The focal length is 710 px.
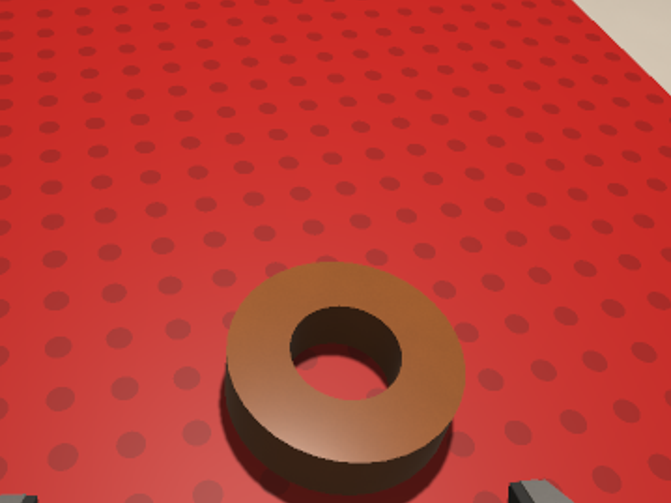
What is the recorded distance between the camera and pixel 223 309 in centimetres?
23.0

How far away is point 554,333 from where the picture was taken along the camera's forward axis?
0.24m

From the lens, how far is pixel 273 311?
0.683 ft

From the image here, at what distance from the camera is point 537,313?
0.25 m

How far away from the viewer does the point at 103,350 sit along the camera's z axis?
0.698 ft
